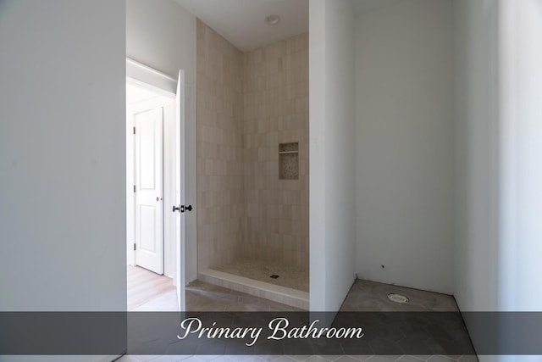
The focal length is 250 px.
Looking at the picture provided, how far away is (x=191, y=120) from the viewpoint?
9.66ft

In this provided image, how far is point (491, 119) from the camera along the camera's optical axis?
1.42m

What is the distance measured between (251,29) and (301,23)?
2.10 ft

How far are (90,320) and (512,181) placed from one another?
2.39m

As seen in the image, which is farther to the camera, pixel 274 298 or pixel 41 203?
pixel 274 298

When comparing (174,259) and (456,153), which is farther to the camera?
(174,259)

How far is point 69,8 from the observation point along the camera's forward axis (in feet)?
4.67

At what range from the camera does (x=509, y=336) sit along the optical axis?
120 cm

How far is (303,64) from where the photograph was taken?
3301mm

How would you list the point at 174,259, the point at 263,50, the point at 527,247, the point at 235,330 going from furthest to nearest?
the point at 263,50 → the point at 174,259 → the point at 235,330 → the point at 527,247

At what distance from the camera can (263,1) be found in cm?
272

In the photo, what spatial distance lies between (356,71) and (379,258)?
86.0 inches

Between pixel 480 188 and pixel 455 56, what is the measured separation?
154cm

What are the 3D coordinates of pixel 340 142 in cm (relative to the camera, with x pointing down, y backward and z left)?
(-36, -230, -64)

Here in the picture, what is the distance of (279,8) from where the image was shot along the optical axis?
2805 mm

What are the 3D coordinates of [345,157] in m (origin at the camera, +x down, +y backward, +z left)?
(-0.23, -2.46, -0.73)

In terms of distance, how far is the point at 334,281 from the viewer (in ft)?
6.90

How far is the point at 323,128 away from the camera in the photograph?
6.02ft

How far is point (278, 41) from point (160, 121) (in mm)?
1933

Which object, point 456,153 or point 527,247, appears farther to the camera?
point 456,153

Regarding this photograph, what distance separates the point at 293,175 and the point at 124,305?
8.01 feet

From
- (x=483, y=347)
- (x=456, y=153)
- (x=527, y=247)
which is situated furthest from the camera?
(x=456, y=153)

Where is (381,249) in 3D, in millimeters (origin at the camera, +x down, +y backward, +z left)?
(783, -2861, -1261)
